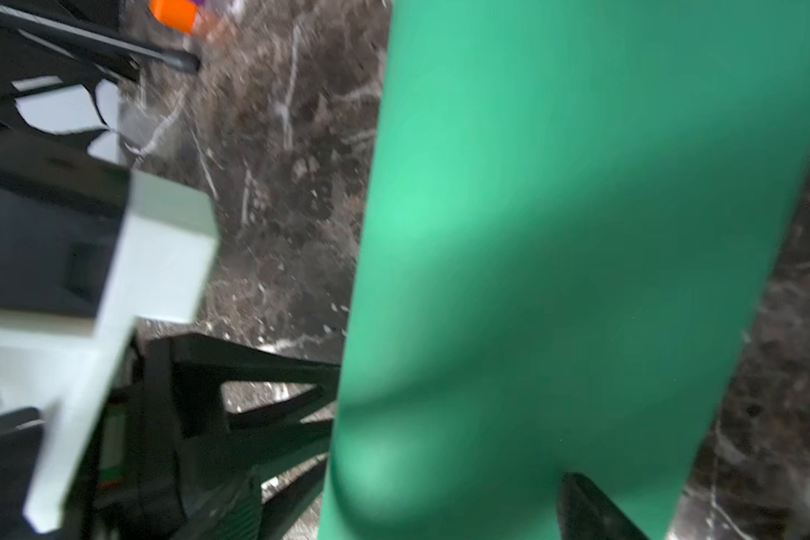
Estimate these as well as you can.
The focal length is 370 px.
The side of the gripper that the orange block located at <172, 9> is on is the left.
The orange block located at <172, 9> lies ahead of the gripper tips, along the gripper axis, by 13 in.
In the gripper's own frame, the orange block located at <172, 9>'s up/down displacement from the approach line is 5 in up.
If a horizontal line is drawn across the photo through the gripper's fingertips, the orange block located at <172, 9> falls above it.
